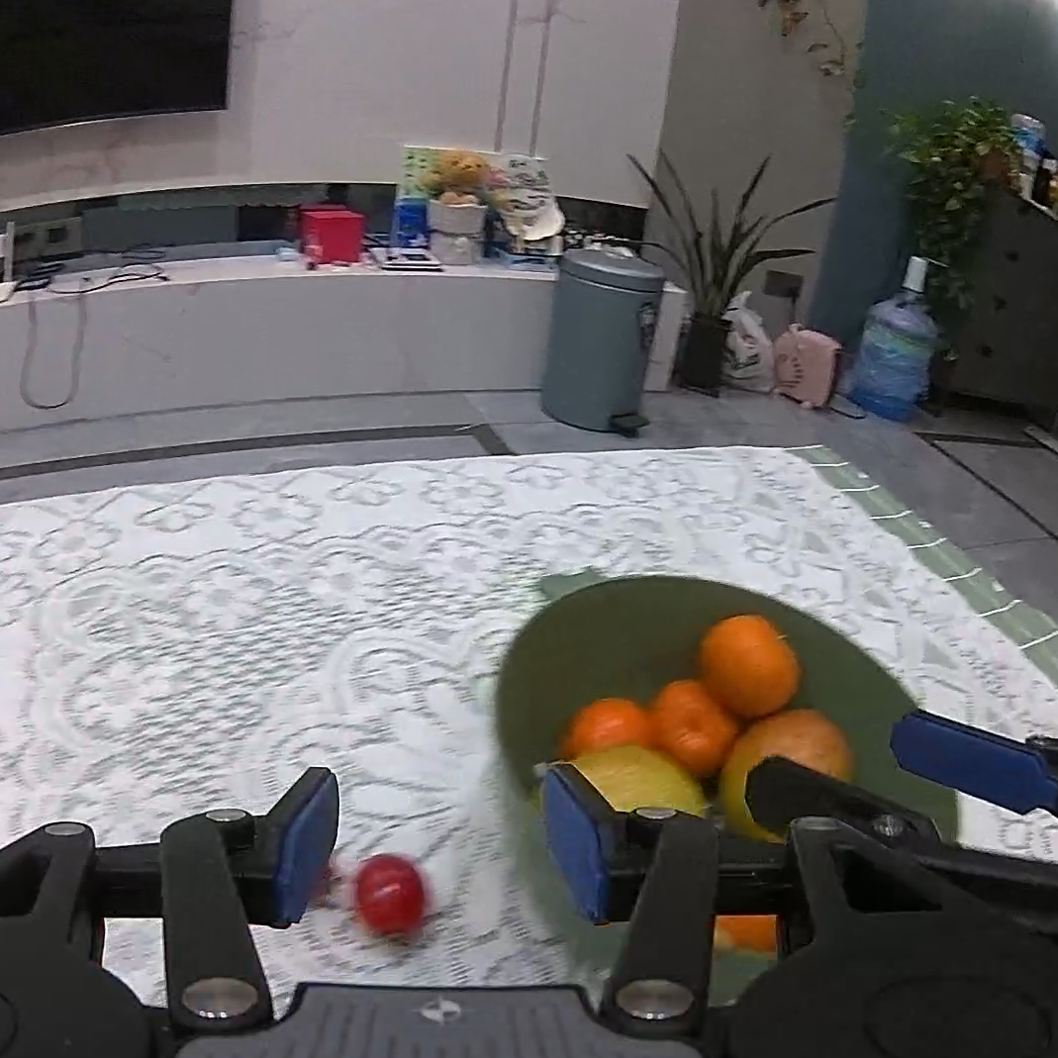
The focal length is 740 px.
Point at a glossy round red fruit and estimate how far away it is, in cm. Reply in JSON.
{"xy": [388, 887], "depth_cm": 26.1}
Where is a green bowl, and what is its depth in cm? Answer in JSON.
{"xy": [625, 636], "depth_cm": 33.5}
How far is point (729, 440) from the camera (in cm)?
177.8
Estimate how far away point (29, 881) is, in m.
0.082
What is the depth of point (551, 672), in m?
0.312
